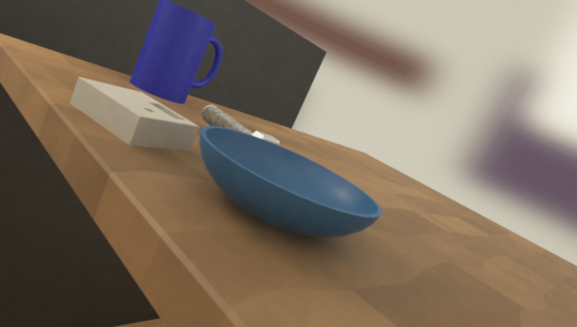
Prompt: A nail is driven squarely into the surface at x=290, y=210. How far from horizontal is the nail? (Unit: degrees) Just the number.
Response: 29

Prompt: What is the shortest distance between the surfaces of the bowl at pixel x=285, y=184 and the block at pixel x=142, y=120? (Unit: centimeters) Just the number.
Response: 3.1

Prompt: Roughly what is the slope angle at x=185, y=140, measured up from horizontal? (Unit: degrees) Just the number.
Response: 90

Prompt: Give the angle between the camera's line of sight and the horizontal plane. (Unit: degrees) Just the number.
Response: 10

